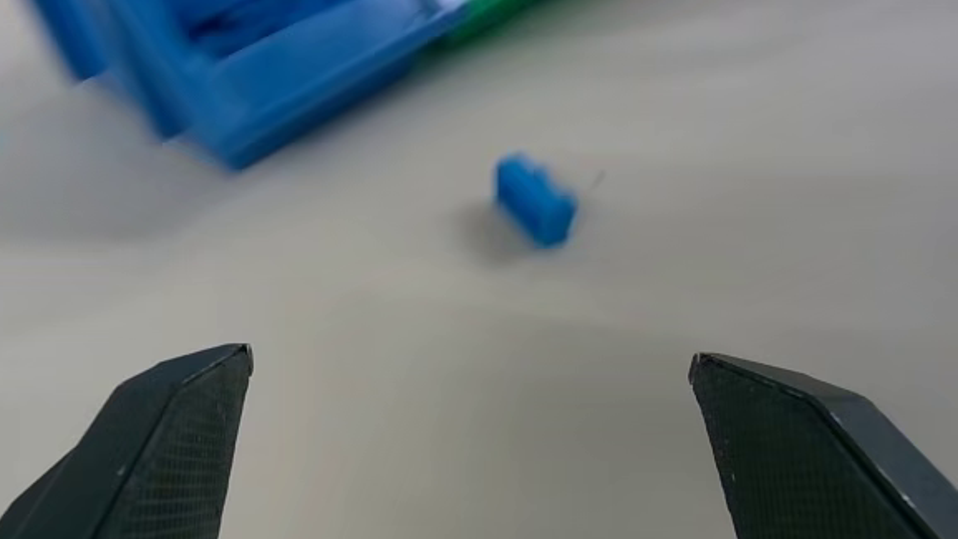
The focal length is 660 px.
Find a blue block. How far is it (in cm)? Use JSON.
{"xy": [537, 198], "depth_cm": 19.5}
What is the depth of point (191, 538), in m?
0.076
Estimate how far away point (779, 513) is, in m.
0.078
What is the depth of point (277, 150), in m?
0.269
